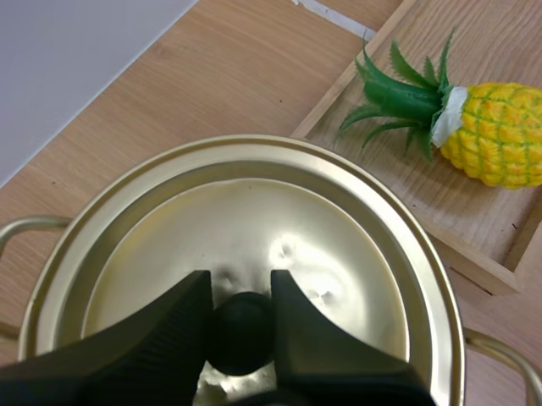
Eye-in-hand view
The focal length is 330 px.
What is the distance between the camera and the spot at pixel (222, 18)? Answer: Maybe 28 centimetres.
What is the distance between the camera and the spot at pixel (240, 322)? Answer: Maybe 12 centimetres.
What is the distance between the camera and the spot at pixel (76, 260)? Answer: Maybe 13 centimetres.
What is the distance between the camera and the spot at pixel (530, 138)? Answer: Maybe 17 centimetres.
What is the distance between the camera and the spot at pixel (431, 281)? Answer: Maybe 14 centimetres.
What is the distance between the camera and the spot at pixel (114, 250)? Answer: Maybe 14 centimetres.
